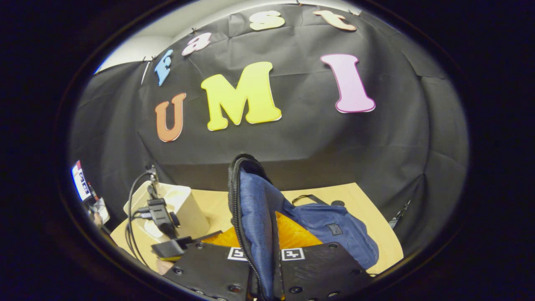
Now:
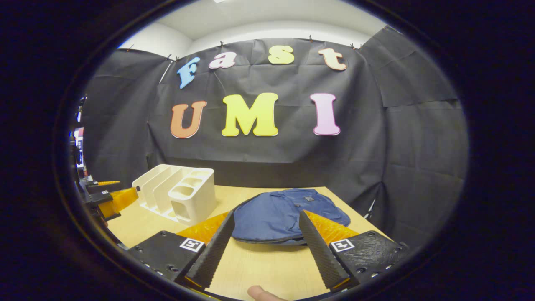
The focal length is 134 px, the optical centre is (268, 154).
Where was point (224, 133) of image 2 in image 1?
[210, 126]
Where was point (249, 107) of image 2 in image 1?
[234, 86]
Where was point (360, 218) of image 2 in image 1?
[395, 244]
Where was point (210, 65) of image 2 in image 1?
[183, 52]
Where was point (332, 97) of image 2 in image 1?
[353, 58]
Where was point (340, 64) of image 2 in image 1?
[347, 25]
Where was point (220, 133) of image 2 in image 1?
[206, 128]
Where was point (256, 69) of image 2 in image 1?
[236, 40]
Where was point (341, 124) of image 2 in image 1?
[374, 96]
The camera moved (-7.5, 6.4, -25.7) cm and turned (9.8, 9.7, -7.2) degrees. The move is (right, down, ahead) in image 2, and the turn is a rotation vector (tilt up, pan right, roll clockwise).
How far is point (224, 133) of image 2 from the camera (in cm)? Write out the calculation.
Match in image 1: (210, 126)
Lens distortion: too large to triangulate
Depth by eye ≈ 81.2 cm
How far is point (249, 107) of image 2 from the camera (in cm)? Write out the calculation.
Match in image 1: (234, 86)
Lens distortion: too large to triangulate
Depth by eye ≈ 79.4 cm
